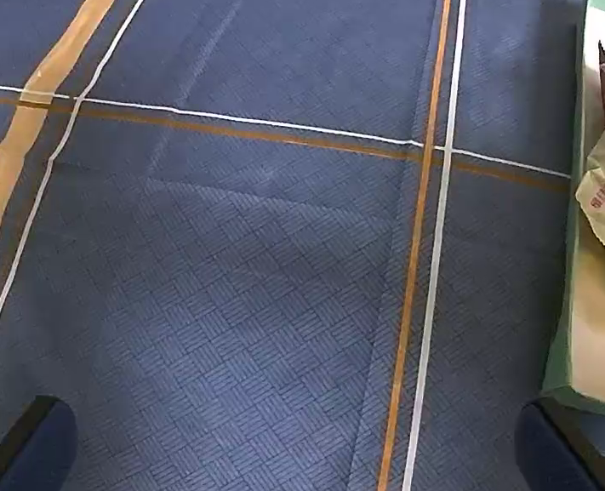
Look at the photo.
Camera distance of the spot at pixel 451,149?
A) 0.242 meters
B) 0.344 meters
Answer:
A
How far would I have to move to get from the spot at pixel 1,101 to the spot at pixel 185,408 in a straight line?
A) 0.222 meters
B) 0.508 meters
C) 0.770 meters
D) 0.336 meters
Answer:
A
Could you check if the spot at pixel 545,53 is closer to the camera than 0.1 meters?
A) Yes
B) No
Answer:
B
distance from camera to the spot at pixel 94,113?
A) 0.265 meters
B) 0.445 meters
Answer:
A
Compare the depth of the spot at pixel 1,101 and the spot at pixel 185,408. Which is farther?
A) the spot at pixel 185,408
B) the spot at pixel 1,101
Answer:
B
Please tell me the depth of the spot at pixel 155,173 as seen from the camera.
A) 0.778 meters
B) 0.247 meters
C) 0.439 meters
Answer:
B
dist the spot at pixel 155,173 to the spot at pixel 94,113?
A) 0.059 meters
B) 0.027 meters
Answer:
A
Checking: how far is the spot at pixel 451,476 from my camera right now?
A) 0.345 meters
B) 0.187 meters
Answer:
B
